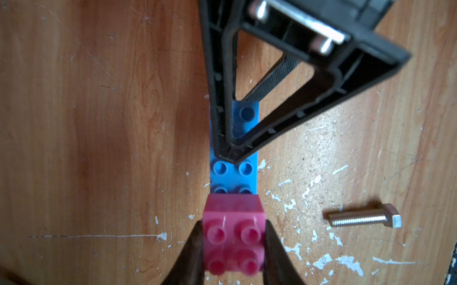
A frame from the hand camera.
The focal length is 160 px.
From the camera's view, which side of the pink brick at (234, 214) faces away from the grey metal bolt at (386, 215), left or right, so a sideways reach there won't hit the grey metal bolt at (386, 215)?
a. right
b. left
b
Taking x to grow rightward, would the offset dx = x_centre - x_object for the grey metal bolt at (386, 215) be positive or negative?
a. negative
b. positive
a
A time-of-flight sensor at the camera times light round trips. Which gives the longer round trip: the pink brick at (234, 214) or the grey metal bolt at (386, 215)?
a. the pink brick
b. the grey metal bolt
b
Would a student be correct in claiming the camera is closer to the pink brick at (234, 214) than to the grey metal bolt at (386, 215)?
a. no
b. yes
b
